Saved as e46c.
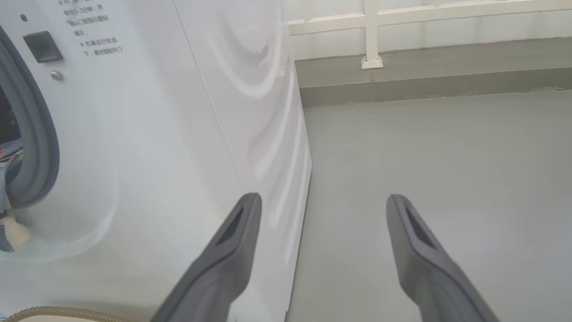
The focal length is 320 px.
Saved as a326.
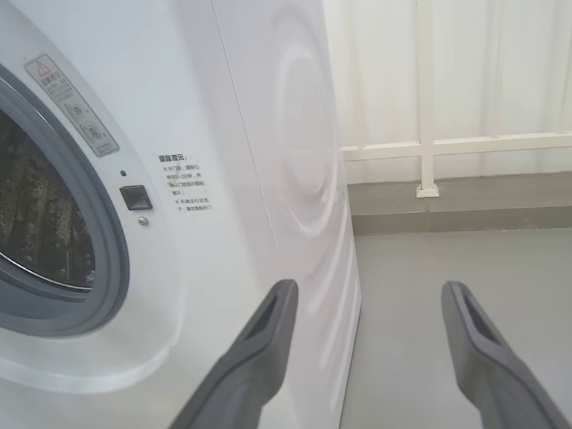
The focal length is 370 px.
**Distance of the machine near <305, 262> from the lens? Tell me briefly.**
Somewhere near 45.6 cm.

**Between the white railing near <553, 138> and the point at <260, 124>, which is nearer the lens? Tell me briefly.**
the point at <260, 124>

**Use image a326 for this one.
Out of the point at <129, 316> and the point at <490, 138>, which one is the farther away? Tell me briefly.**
Farther: the point at <490, 138>

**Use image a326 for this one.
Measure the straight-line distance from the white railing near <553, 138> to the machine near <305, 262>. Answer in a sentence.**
The distance is about 100.7 cm.

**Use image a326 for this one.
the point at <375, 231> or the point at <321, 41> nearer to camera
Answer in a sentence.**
The point at <321, 41> is nearer.

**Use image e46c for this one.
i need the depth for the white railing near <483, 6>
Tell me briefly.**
Looks like 96.5 cm.

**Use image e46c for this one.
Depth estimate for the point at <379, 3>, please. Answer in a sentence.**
It's 105.8 cm away.

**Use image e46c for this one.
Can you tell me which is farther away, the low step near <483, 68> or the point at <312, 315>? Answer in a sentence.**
I think the low step near <483, 68>.

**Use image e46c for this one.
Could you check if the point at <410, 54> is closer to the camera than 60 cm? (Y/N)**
N.

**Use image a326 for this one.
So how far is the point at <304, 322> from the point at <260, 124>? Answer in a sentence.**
The distance is about 22.9 cm.

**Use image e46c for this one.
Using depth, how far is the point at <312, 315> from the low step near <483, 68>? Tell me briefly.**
Roughly 92.0 cm.

